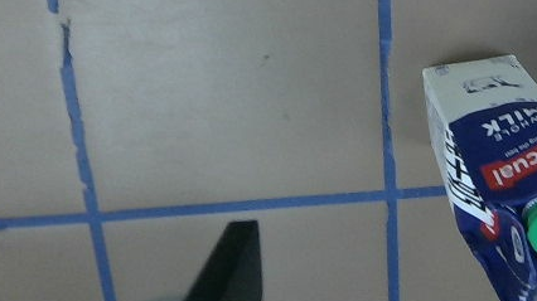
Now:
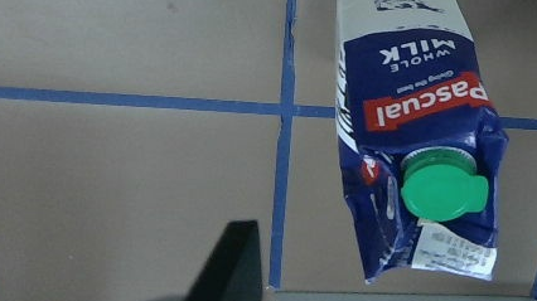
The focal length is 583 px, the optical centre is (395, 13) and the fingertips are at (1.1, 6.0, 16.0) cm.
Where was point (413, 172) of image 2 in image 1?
[534, 218]
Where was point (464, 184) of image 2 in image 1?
out of view
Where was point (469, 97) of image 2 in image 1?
out of view
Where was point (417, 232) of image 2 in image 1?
out of view
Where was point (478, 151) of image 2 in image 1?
out of view
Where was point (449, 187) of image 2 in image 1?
out of view
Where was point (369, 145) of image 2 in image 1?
[495, 200]
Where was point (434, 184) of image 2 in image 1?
out of view
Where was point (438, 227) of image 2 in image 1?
out of view
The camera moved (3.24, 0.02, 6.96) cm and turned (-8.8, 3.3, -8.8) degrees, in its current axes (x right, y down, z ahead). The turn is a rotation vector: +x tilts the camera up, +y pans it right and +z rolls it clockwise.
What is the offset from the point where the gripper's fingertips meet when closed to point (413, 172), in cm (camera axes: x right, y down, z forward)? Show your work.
Same point in image 1: (534, 218)
Lens distortion: small
Corrected for the turn = (534, 218) rotated by (8.8, -3.3, 8.8) degrees = (469, 136)
Disparity in x = 469 - 413 = 56 px
Pixels from centre = 469 - 395 = 74 px
Depth = (focal length · move right - pixels from centre · move ahead) / disparity = (583 · 3.24 - 74 · 6.96) / 56 = (1888.92 - 515.04) / 56 = 1373.88 / 56 = 24.5 cm
Right of the camera = (x - centre x) · depth / focal length = (413 - 395) · 24.5 / 583 = 0.8 cm
Down from the camera = (y - centre y) · depth / focal length = (172 - 13) · 24.5 / 583 = 6.7 cm
Offset = (right, down, depth) - fingertips = (0.8, 6.7, 24.5) - (1.1, 6.0, 16.0) = (-0.3, 0.7, 8.5) cm
Between the fingers? no
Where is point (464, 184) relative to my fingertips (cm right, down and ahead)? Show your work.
Same point in image 1: out of view, so can't triangulate
Estimated depth ≈ 23.7 cm
Right of the camera = (x - centre x) · depth / focal length = (464 - 395) · 23.7 / 583 = 2.8 cm
Down from the camera = (y - centre y) · depth / focal length = (184 - 13) · 23.7 / 583 = 7.0 cm
Offset = (right, down, depth) - fingertips = (2.8, 7.0, 23.7) - (1.1, 6.0, 16.0) = (1.7, 1.0, 7.7) cm
Between the fingers? no
